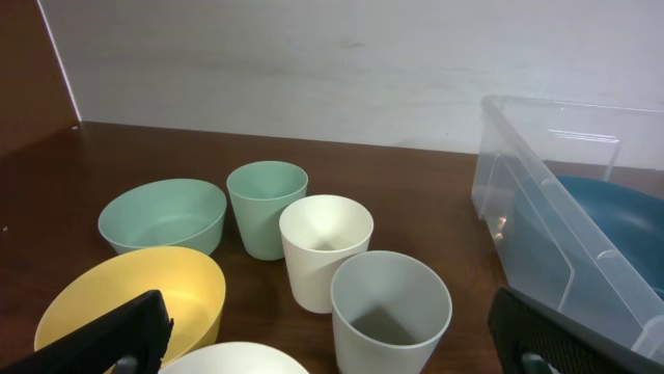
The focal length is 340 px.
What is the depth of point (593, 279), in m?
0.177
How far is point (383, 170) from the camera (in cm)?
54.0
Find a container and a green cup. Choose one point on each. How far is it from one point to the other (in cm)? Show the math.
Container: at (593, 143), depth ≈ 43.5 cm
Green cup: at (266, 185), depth ≈ 37.2 cm
Gap across the image ≈ 41.8 cm
Depth gap = 43.5 − 37.2 = 6.3 cm
Distance = √(gap across the image² + depth gap²) = √(41.8² + 6.3²) = 42.3 cm
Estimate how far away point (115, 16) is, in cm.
56.2
